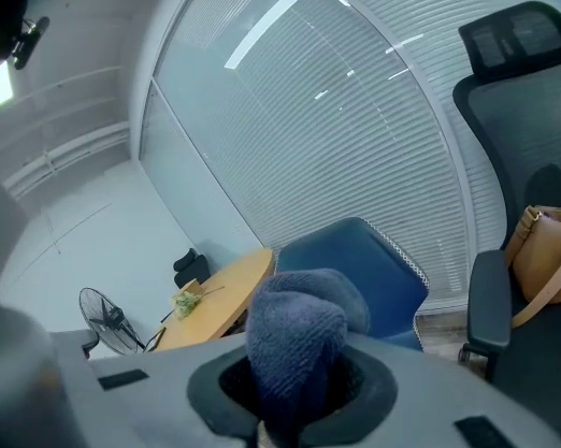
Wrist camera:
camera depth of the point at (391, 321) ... 329 mm
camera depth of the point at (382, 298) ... 319 mm
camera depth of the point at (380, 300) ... 322 mm
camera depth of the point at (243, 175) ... 884 mm
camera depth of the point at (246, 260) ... 967 mm
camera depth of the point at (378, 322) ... 344 mm
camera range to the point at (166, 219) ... 1783 mm
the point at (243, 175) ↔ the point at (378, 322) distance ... 894 mm
